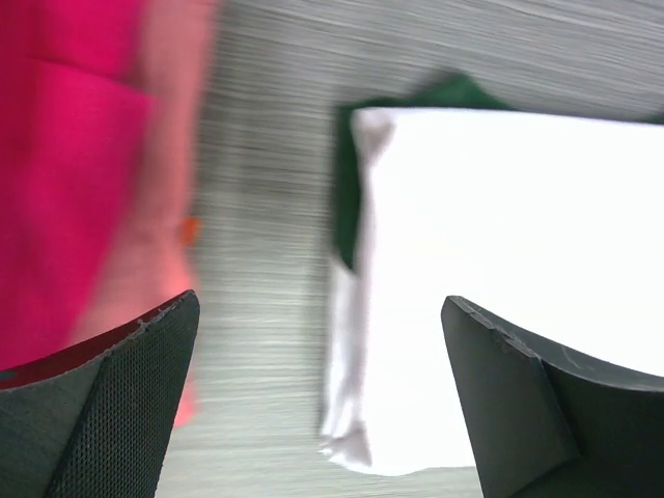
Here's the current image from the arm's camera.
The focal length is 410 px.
The green cloth at 458,92 lands on which side, right or left, if the image is flipped top-to-bottom?
[A] right
[B] left
Answer:
[A]
Turn this picture through a full turn: is the white cloth at 526,215 then on the left or right of it?
[A] right
[B] left
Answer:
[A]
